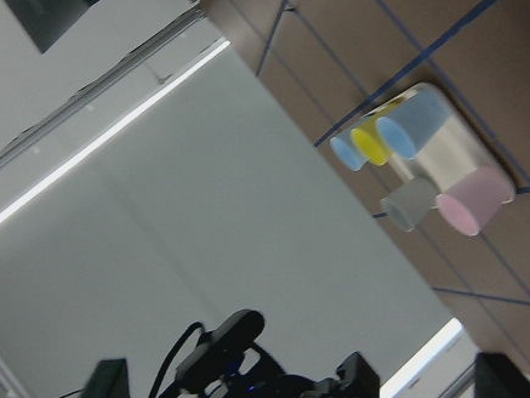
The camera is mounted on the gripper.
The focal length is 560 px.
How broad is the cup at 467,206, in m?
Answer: 0.066 metres
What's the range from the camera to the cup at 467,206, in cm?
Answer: 78.4 centimetres
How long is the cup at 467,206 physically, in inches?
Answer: 4.2 inches
